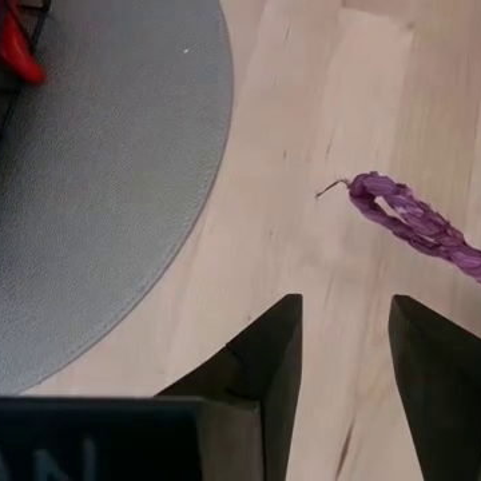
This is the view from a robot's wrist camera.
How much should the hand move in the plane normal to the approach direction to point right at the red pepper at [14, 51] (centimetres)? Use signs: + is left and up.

17.9, 7.6

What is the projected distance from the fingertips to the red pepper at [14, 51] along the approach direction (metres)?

0.172

